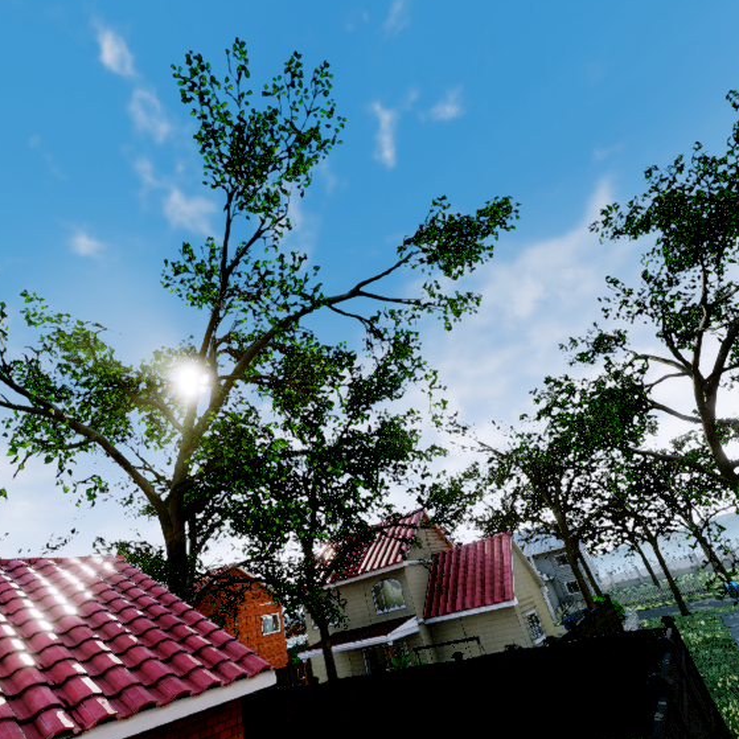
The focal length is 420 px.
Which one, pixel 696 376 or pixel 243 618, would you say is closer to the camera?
pixel 696 376

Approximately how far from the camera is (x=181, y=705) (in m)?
5.97

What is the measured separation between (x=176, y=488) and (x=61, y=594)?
8.62m

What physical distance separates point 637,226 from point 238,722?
146 ft

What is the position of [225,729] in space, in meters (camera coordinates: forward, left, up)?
(6.89, 2.46, -6.13)

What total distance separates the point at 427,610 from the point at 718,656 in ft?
41.1

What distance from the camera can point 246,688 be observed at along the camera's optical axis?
22.6ft

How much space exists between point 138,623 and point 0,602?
8.10 ft

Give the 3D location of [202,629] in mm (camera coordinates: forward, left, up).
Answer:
(8157, 3353, -5234)

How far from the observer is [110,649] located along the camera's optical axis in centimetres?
659

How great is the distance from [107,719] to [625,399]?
1585cm

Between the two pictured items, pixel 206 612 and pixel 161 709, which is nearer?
pixel 161 709

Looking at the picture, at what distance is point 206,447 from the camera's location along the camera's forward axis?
14.6 meters

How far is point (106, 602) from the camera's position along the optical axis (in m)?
8.33

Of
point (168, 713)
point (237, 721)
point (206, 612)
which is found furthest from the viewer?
point (206, 612)

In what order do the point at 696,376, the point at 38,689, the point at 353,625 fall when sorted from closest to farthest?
the point at 38,689 → the point at 696,376 → the point at 353,625

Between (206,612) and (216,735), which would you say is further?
(206,612)

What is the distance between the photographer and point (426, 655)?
21936 mm

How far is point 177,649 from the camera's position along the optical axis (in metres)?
7.05

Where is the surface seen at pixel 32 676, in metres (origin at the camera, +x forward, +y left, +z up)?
(5.48, 4.66, -4.24)

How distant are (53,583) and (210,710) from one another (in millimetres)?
4636

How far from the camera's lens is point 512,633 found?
69.2 feet

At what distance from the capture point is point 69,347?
1773 centimetres
